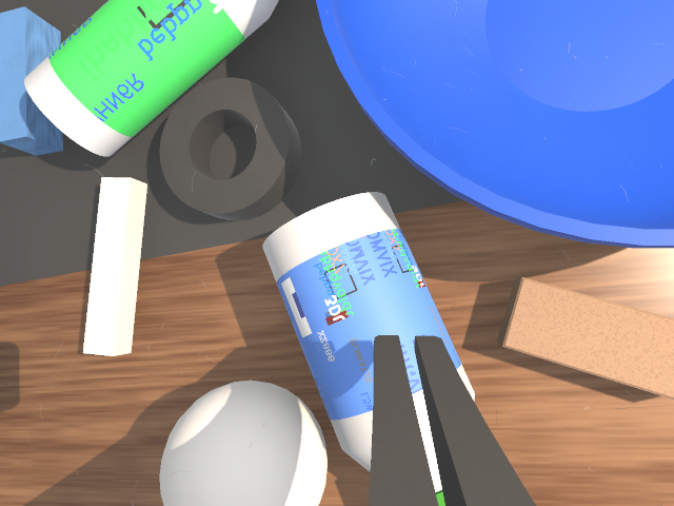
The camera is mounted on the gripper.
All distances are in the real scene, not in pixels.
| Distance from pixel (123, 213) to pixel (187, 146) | 0.046m |
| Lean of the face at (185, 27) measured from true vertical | 39 deg |
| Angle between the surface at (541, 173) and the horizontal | 33 deg |
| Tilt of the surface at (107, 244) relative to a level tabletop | 0 deg |
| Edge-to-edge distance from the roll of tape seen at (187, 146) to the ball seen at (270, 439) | 0.070m |
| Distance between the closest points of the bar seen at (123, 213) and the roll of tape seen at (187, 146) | 0.020m |
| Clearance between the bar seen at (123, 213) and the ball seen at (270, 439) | 0.053m |
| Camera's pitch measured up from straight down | 14 deg |
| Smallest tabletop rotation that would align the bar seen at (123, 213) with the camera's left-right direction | 86 deg |
